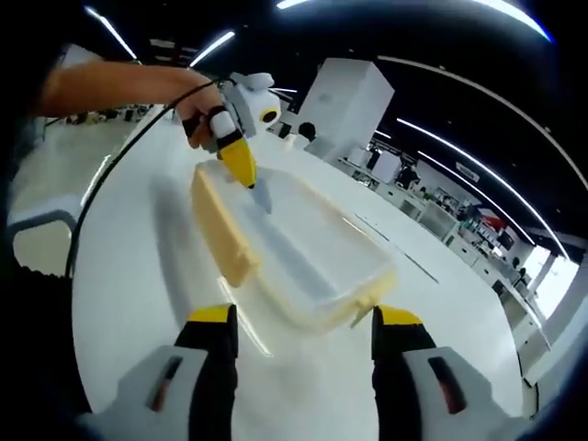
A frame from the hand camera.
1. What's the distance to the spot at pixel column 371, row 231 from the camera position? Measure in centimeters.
46.5 centimeters
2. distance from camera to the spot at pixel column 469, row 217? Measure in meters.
3.910 meters
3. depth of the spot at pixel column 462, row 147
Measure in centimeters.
310.9 centimeters
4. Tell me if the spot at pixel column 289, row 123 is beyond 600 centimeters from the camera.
No
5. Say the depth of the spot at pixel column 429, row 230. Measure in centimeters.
184.9 centimeters
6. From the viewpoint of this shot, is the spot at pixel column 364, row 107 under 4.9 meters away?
Yes
